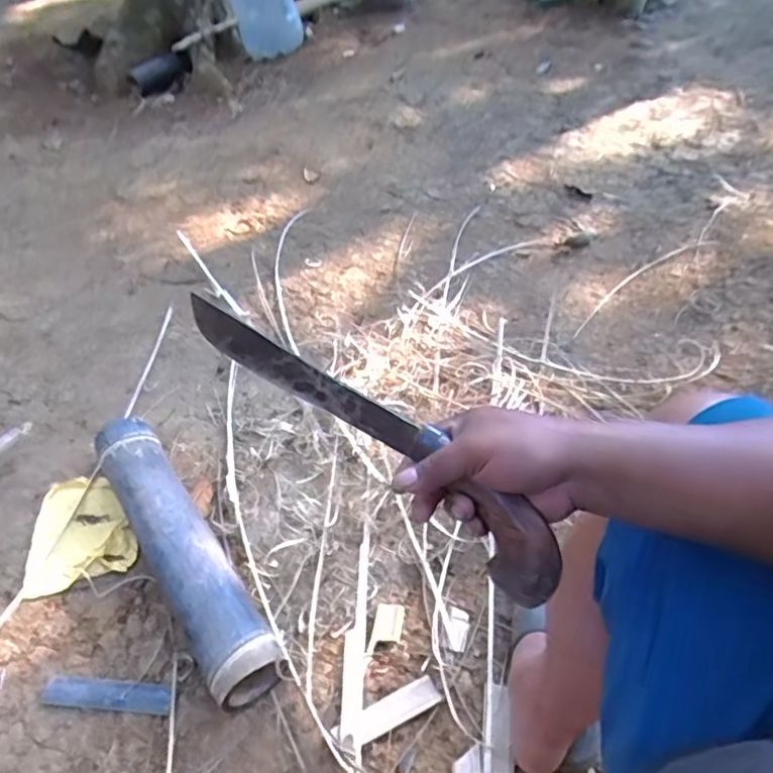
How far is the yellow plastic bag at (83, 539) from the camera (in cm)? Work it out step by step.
Edges: (67, 480), (67, 589)
Physical size ≈ 17.0 cm
Size in pixels = 589 − 480 = 109 px
Focal length ≈ 590 px
Depth = focal length × physical size / size in pixels = 590 × 17.0 / 109 = 92.0 cm
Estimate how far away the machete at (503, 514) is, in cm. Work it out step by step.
Edges: (194, 294), (551, 595)
Physical size ≈ 37.1 cm
Size in pixels = √((551 − 194)² + (595 − 294)²) = 467 px
Depth = focal length × physical size / size in pixels = 590 × 37.1 / 467 = 46.9 cm
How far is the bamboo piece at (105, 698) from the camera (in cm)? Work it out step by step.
Edges: (42, 690), (170, 700)
Physical size ≈ 16.5 cm
Size in pixels = √((170 − 42)² + (700 − 690)²) = 128 px
Depth = focal length × physical size / size in pixels = 590 × 16.5 / 128 = 76.1 cm
